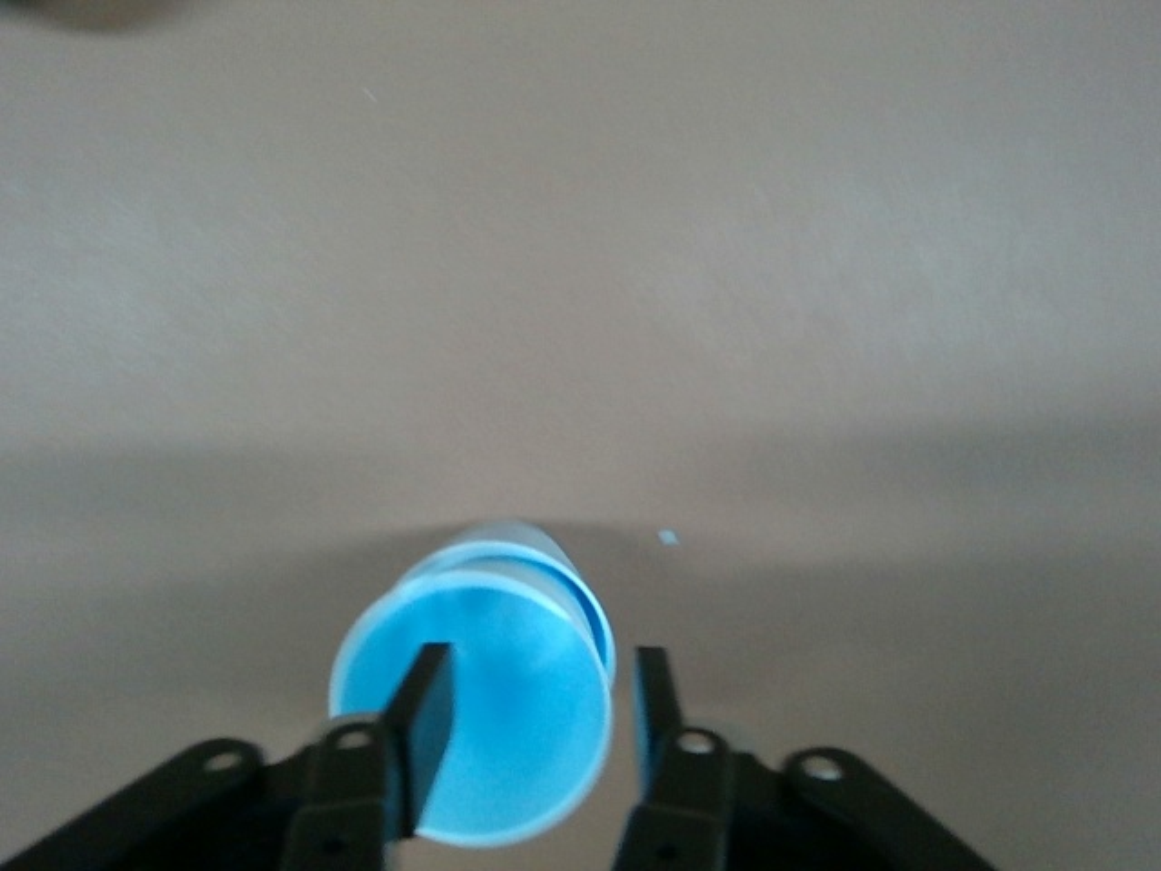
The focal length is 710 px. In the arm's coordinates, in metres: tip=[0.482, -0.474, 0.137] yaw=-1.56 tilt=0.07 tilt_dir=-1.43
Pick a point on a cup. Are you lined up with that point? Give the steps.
Cup: pixel (501, 594)
Spot straight below the gripper: (540, 598)
Offset right in the image: about -0.014 m
Offset up in the image: about 0.002 m
Image right, in the arm's axes = (cos(yaw), sin(yaw)) = (cos(-1.56), sin(-1.56)) = (0.011, -1.000)
Image up, in the arm's axes = (-sin(yaw), cos(yaw)) = (1.000, 0.011)
Move = offset right * image right + offset up * image up = -0.014 * (0.011, -1.000) + 0.002 * (1.000, 0.011) = (0.002, 0.014) m
Target = tip + move = (0.482, -0.474) + (0.002, 0.014) = (0.484, -0.460) m
Distance to move = sqrt(0.002^2 + 0.014^2) = 0.014 m
Lined up (within 0.02 m)? 0.014 < 0.02, so yes
